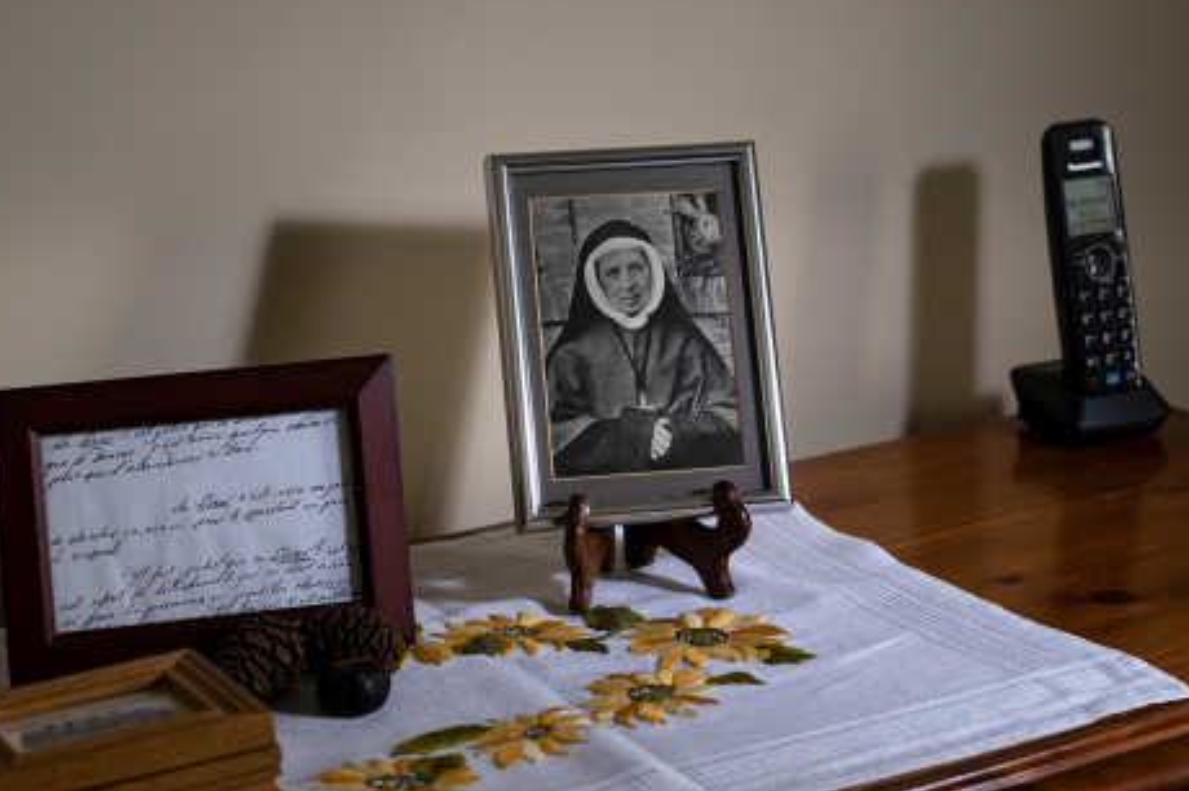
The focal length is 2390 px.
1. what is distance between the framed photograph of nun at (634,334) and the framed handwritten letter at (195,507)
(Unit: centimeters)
Approximately 25.9 centimeters.
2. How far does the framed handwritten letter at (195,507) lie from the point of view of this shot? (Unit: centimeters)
Approximately 119.6 centimeters.
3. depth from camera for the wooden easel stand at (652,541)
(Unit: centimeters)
Looks like 130.6 centimeters.
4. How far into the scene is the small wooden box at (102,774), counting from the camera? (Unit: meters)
It's about 1.002 meters away.
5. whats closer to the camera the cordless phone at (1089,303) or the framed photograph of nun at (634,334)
The framed photograph of nun is closest.
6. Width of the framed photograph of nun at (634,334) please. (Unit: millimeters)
145 millimeters wide.
